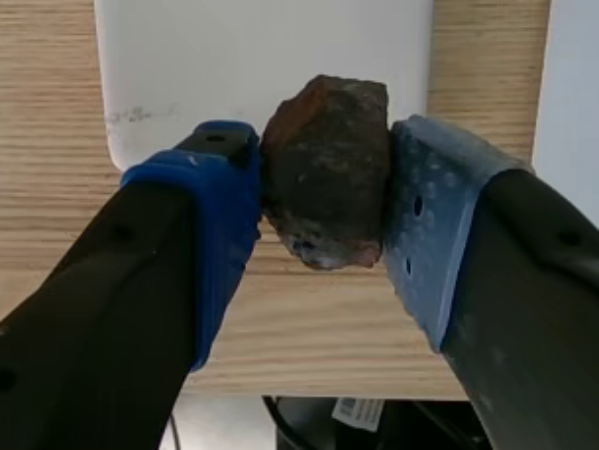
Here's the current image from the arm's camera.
estimated width of the mineral	21 mm
camera depth of the mineral	123 mm
